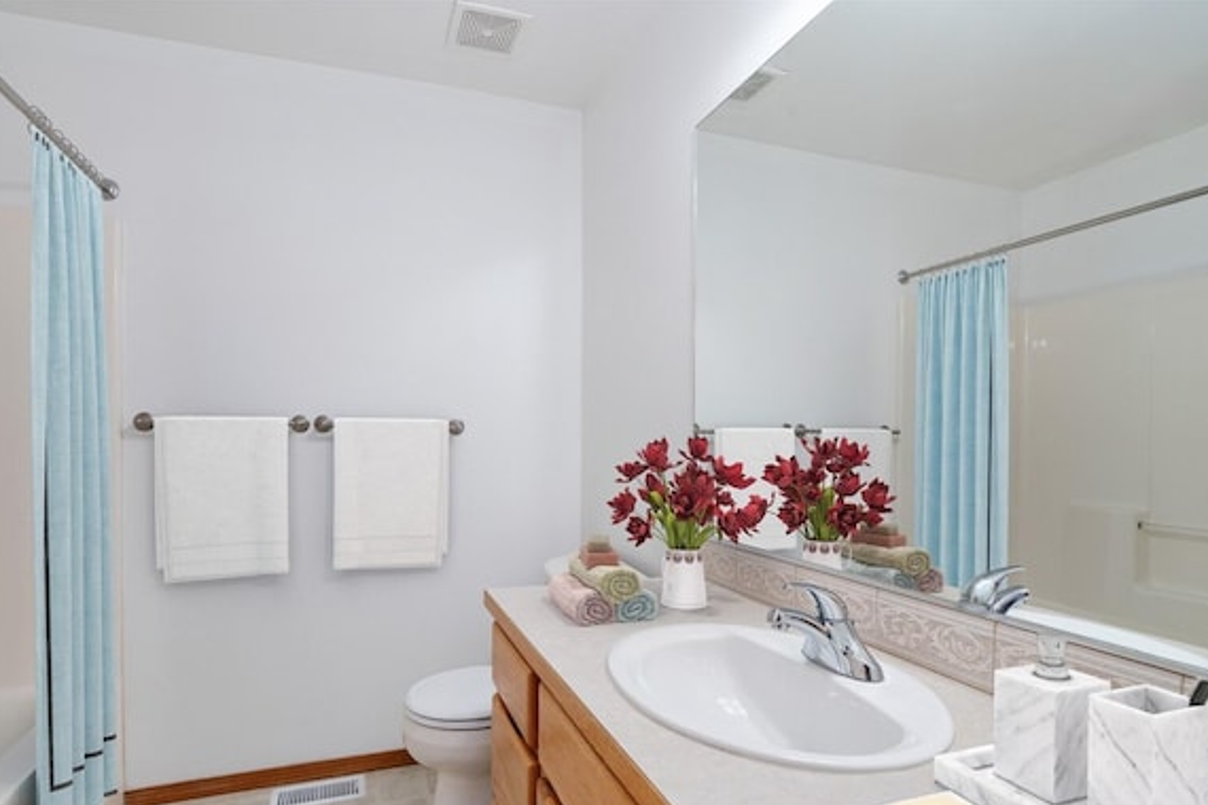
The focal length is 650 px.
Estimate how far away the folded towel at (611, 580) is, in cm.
132.1
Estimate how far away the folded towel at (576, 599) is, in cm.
131.0
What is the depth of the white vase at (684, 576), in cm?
140.2
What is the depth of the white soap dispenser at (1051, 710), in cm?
61.3
